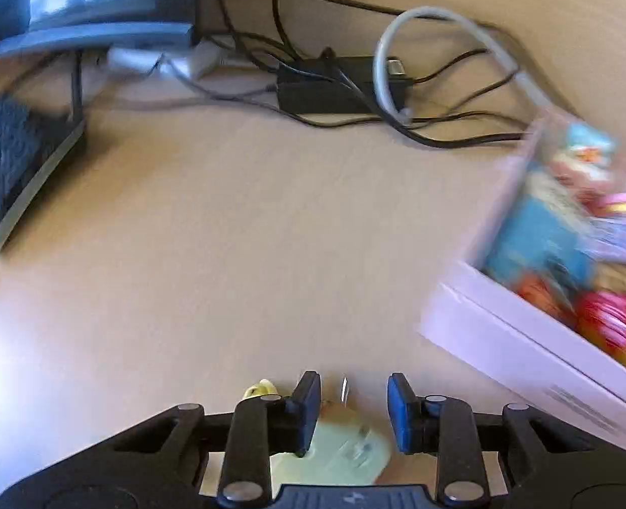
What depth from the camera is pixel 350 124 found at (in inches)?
12.59

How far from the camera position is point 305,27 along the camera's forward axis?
34.7 centimetres

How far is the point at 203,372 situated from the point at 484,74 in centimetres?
32.7

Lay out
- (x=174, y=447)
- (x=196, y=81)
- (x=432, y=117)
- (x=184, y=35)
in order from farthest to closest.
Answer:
(x=196, y=81) > (x=432, y=117) > (x=184, y=35) > (x=174, y=447)

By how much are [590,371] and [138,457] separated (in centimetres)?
17.6

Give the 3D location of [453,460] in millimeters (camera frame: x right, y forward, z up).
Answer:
(27, 62, -40)

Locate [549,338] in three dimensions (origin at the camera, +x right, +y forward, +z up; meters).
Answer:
(0.105, 0.142, -0.036)

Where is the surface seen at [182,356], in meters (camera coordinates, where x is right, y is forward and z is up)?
(-0.075, 0.201, -0.056)

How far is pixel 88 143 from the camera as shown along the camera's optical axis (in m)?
0.326

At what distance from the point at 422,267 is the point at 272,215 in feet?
0.347

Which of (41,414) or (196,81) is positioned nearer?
(41,414)

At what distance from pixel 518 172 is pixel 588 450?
18.2 cm

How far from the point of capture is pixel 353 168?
0.935 ft

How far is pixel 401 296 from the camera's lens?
0.220 m

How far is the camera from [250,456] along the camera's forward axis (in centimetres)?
6.7

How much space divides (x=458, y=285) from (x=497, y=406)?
0.079 m

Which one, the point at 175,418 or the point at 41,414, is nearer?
the point at 175,418

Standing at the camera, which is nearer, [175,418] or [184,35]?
[175,418]

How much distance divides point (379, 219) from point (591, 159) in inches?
6.85

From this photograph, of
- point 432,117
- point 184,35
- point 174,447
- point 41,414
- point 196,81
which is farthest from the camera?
point 196,81

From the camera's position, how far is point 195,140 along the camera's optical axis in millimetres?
313

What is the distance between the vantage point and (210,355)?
0.659 ft

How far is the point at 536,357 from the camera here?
0.492ft
